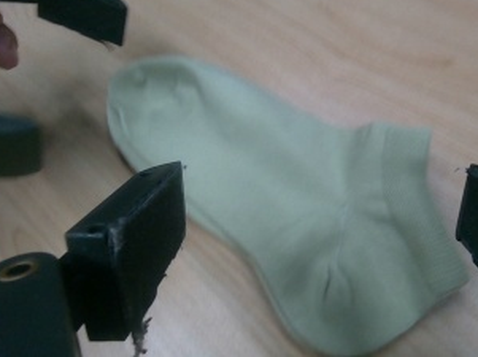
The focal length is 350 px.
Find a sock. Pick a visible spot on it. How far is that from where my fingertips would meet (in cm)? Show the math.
Where the fingertips would meet: pixel (314, 186), depth: about 11.2 cm
Sock: pixel (307, 191), depth: about 16.7 cm
Forward = object depth - fingertip depth = 16.7 - 11.2 = 5.5 cm
Right of the fingertips: about 0.1 cm
Down from the fingertips: about 0.6 cm
Total distance = sqrt(forward^2 + right^2 + down^2) = sqrt(5.5^2 + 0.1^2 + 0.6^2) = 5.5 cm
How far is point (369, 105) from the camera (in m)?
0.188
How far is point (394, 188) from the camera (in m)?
0.147
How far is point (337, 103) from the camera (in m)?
0.192
